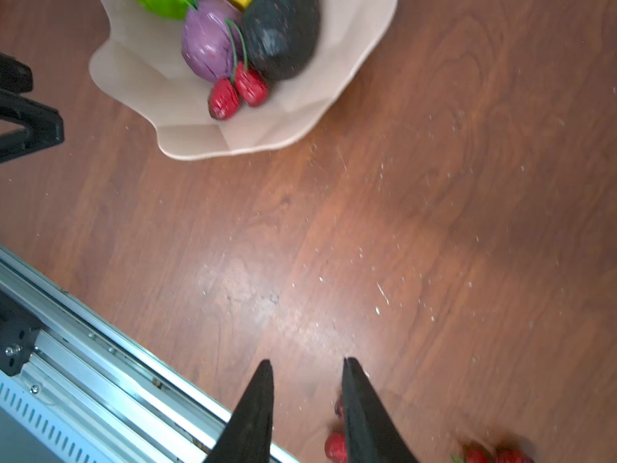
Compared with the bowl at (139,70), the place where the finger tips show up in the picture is lower.
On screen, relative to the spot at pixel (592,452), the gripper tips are higher.
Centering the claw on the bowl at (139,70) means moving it 15.0 cm to the left and 10.0 cm up.
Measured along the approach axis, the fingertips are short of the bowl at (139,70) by 20.9 cm.
